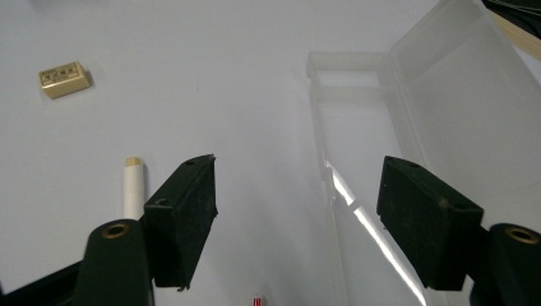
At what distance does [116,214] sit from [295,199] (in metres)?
0.122

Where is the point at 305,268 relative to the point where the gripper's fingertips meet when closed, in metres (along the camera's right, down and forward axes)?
(0.013, 0.066, 0.061)

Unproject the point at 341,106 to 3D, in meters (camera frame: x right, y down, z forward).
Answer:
(0.062, -0.040, 0.241)

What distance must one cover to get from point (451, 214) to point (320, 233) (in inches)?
4.94

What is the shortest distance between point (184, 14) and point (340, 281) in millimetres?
295

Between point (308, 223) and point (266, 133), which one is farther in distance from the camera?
point (266, 133)

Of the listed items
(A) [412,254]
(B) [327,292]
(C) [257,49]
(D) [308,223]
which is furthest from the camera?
(C) [257,49]

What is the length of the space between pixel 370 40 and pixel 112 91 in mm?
255

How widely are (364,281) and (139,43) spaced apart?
11.11 inches

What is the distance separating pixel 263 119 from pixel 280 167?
0.047 metres

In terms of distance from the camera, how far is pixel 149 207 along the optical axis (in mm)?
67

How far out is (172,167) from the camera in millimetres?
205

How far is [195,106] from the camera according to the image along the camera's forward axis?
23.4 centimetres

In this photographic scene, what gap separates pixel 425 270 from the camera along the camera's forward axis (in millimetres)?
75

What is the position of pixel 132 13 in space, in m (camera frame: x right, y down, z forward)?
(-0.148, -0.149, 0.295)

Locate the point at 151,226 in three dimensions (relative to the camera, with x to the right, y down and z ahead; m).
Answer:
(-0.029, 0.018, 0.068)

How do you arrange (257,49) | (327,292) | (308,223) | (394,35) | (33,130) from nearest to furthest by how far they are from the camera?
(327,292), (308,223), (33,130), (257,49), (394,35)

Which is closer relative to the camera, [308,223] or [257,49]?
[308,223]

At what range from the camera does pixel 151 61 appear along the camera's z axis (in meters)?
0.260

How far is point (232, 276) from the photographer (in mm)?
170

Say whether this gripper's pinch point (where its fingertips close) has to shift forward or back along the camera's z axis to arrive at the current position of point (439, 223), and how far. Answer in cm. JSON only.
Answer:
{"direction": "back", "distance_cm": 4.2}

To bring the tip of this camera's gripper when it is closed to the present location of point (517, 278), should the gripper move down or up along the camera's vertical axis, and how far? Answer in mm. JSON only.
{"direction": "down", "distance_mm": 17}

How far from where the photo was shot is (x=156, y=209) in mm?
66

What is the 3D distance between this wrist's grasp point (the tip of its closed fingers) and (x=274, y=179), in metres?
0.092

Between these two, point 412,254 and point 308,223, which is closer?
point 412,254

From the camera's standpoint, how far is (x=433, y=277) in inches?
2.84

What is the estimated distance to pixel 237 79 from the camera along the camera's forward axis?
0.827ft
